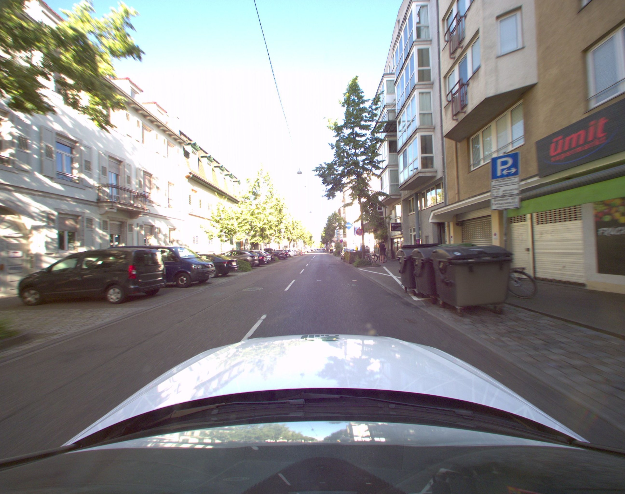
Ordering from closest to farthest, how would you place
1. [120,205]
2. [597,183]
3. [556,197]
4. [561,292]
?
1. [597,183]
2. [556,197]
3. [561,292]
4. [120,205]

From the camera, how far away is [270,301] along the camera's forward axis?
6836 mm

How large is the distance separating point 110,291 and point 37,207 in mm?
6914

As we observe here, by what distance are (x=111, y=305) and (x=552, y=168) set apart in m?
13.1

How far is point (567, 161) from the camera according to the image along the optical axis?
575 centimetres

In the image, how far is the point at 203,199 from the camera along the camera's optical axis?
25.0 metres

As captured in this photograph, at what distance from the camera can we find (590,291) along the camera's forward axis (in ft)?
20.4

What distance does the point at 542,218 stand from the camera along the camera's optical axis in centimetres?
968

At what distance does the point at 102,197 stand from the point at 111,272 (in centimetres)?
865

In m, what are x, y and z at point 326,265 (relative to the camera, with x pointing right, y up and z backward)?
(0.82, -1.75, -20.64)

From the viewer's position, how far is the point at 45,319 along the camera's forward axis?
587cm

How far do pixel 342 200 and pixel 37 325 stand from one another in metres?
63.9

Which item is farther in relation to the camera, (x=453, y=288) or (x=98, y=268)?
(x=98, y=268)

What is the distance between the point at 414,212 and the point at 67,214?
22.2 meters

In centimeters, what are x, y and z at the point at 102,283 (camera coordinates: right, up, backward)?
(-691, -119, -755)

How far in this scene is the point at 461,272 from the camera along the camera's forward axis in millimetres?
4841

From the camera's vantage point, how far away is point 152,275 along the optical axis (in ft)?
27.4

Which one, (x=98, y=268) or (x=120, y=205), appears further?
(x=120, y=205)

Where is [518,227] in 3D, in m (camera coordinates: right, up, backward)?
(7.93, 0.69, -9.20)

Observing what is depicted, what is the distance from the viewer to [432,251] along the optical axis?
216 inches

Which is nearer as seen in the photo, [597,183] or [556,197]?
[597,183]

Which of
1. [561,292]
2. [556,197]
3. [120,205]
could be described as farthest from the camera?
[120,205]

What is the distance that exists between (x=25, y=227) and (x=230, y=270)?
28.4 ft
